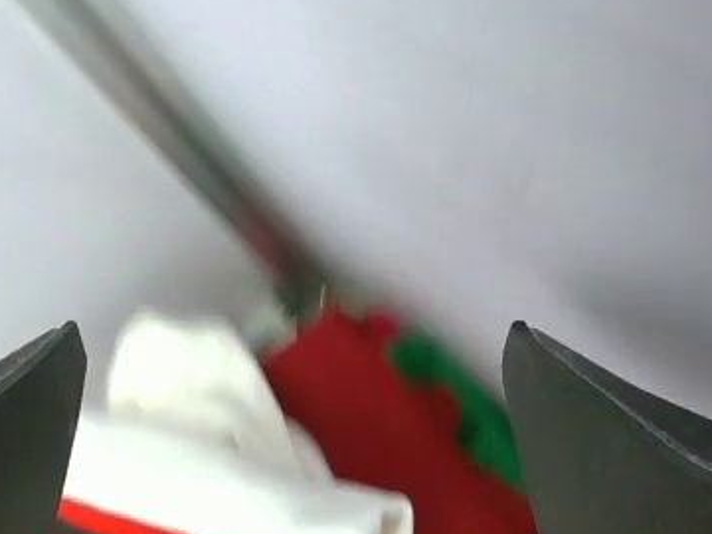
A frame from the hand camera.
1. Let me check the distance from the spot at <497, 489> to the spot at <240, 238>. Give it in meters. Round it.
0.19 m.
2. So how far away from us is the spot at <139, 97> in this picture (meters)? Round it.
0.32 m.
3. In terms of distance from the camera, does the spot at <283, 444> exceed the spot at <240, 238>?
No.
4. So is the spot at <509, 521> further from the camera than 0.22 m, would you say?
Yes.
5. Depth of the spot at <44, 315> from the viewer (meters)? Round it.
0.38 m.
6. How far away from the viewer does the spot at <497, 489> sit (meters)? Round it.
0.30 m.
